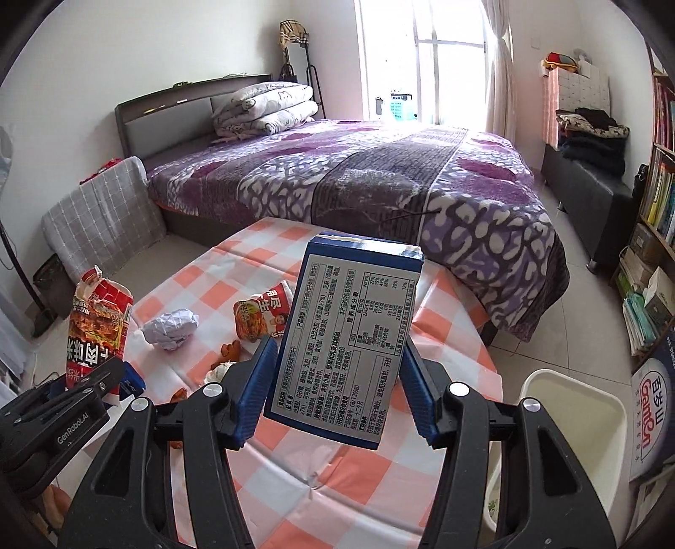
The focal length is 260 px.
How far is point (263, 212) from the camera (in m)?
0.695
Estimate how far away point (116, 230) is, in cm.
98.0
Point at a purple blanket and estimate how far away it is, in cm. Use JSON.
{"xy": [379, 181], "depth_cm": 54.5}
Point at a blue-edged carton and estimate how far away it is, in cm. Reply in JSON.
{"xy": [346, 346], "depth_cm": 10.6}
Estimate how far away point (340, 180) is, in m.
0.579
